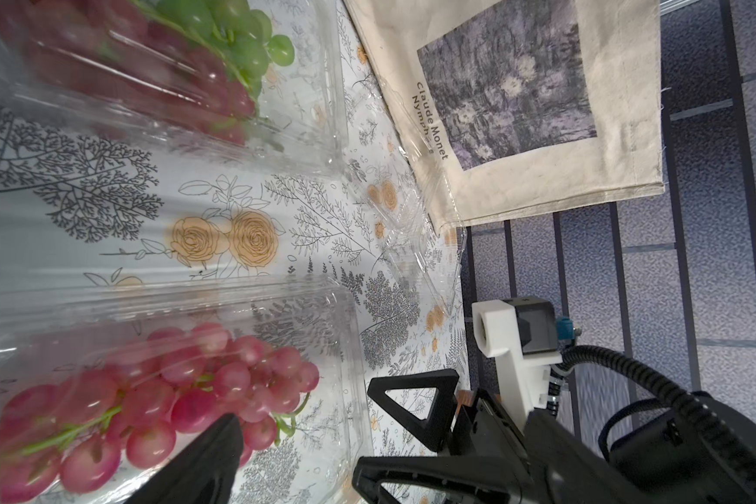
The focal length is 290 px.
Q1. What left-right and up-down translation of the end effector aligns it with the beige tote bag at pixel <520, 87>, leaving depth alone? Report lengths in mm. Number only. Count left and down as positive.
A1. [-157, -100]

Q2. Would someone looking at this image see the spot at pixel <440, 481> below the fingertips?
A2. yes

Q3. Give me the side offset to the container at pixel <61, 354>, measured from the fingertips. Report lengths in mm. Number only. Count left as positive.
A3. 141

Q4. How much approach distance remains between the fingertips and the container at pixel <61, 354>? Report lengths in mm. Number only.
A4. 35

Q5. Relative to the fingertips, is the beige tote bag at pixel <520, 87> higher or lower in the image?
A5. higher

